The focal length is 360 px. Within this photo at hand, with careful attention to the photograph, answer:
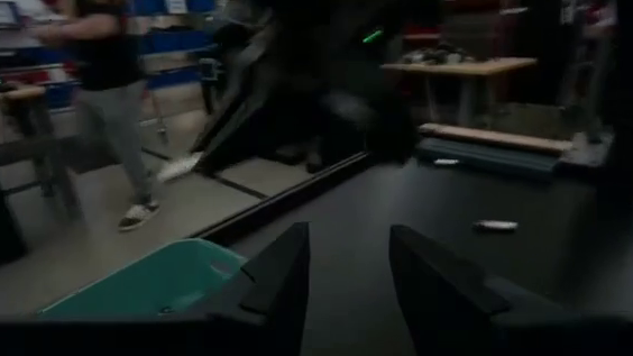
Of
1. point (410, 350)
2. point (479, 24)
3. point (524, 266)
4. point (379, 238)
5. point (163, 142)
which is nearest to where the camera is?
point (410, 350)

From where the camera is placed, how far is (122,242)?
205.7cm

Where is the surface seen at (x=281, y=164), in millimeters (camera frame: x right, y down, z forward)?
(-299, -114, 3075)

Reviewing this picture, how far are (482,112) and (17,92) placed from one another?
123.46 inches

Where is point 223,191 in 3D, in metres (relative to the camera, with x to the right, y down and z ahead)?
(-0.668, 0.097, 2.621)

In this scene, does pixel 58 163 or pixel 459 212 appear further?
pixel 58 163

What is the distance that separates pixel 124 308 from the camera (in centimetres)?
30.8

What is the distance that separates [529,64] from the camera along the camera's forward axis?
2.549 meters

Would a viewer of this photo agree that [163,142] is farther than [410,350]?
Yes

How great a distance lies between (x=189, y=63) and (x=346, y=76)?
4889 mm

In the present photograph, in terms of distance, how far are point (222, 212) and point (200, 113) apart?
263.4 cm

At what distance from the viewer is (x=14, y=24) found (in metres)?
3.722

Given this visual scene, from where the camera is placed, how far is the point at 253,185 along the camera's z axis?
267.6 cm

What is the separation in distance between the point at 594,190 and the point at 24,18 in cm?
505.4

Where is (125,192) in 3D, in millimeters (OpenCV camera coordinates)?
(-1431, 109, 2697)

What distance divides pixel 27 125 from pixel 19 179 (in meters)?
0.665

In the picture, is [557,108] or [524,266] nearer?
[524,266]

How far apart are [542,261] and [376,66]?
0.327 metres

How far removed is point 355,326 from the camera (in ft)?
1.032

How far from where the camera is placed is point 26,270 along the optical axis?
6.065ft

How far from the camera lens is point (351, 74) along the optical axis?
0.172 metres

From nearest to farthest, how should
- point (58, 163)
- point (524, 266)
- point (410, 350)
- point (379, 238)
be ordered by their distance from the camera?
point (410, 350)
point (524, 266)
point (379, 238)
point (58, 163)

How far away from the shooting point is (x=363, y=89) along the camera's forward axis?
0.169 m
